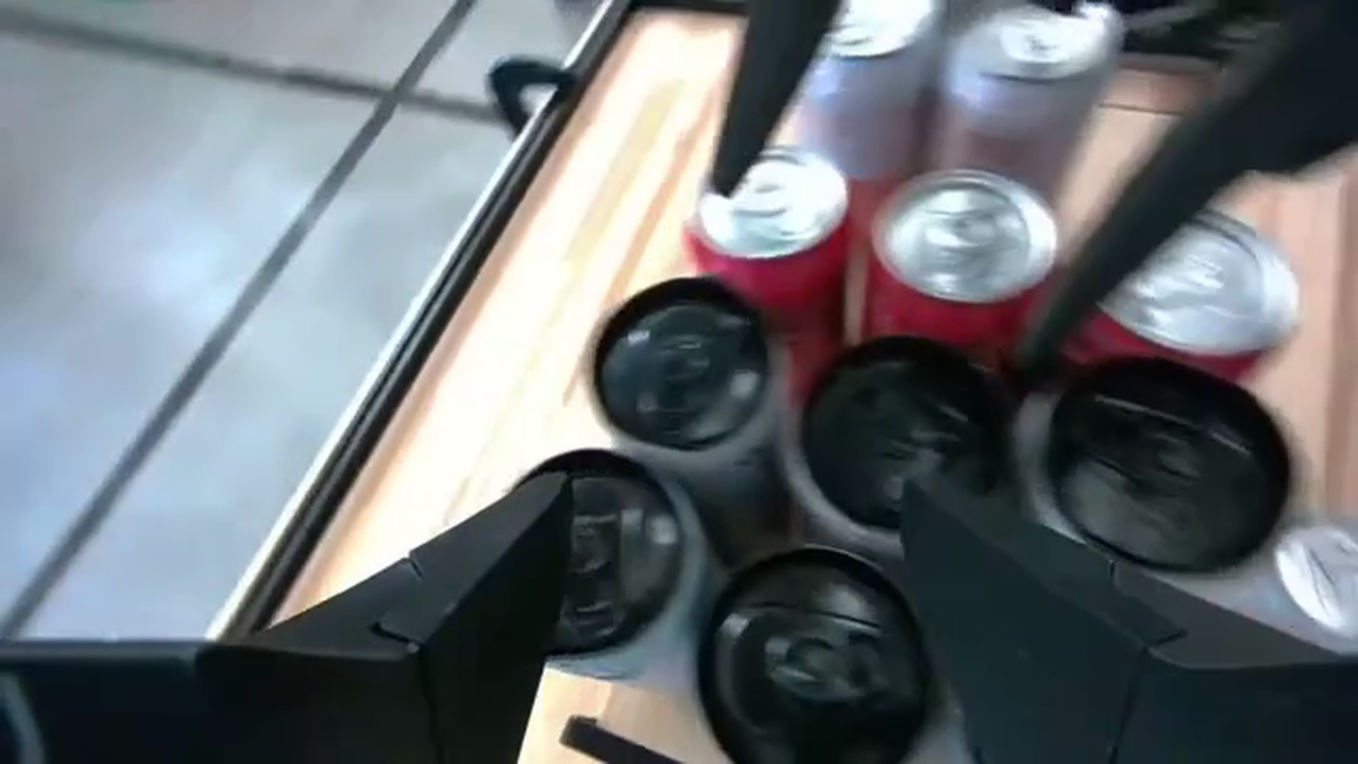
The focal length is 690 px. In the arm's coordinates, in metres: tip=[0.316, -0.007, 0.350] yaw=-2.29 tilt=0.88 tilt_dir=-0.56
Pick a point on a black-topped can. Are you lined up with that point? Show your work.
Black-topped can: pixel (643, 571)
Where the gripper would land, going straight down: (777, 591)
Offset right in the picture: about -0.032 m
Offset up in the picture: about 0.006 m
Picture right, in the arm's axes = (cos(yaw), sin(yaw)) = (cos(-2.29), sin(-2.29)) = (-0.659, -0.752)
Picture up, in the arm's axes = (-sin(yaw), cos(yaw)) = (0.752, -0.659)
Move = offset right * picture right + offset up * picture up = -0.032 * (-0.659, -0.752) + 0.006 * (0.752, -0.659) = (0.026, 0.020) m
Goal = tip + move = (0.316, -0.007) + (0.026, 0.020) = (0.342, 0.013) m
Distance to move = sqrt(0.026^2 + 0.020^2) = 0.033 m
Lined up (within 0.02 m)? 0.033 >= 0.02, so no
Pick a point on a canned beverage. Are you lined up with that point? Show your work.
Canned beverage: pixel (690, 363)
Where the gripper would land, going straight down: (777, 591)
Offset right in the picture: about -0.020 m
Offset up in the picture: about 0.062 m
Picture right, in the arm's axes = (cos(yaw), sin(yaw)) = (cos(-2.29), sin(-2.29)) = (-0.659, -0.752)
Picture up, in the arm's axes = (-sin(yaw), cos(yaw)) = (0.752, -0.659)
Move = offset right * picture right + offset up * picture up = -0.020 * (-0.659, -0.752) + 0.062 * (0.752, -0.659) = (0.060, -0.026) m
Goal = tip + move = (0.316, -0.007) + (0.060, -0.026) = (0.376, -0.033) m
Distance to move = sqrt(0.060^2 + (-0.026)^2) = 0.065 m
Lined up (within 0.02 m)? 0.065 >= 0.02, so no
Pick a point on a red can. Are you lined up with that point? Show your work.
Red can: pixel (964, 232)
Where the gripper would land, going straight down: (777, 591)
Offset right in the picture: about 0.068 m
Offset up in the picture: about 0.121 m
Picture right, in the arm's axes = (cos(yaw), sin(yaw)) = (cos(-2.29), sin(-2.29)) = (-0.659, -0.752)
Picture up, in the arm's axes = (-sin(yaw), cos(yaw)) = (0.752, -0.659)
Move = offset right * picture right + offset up * picture up = 0.068 * (-0.659, -0.752) + 0.121 * (0.752, -0.659) = (0.046, -0.131) m
Goal = tip + move = (0.316, -0.007) + (0.046, -0.131) = (0.362, -0.138) m
Distance to move = sqrt(0.046^2 + (-0.131)^2) = 0.139 m
Lined up (within 0.02 m)? 0.139 >= 0.02, so no
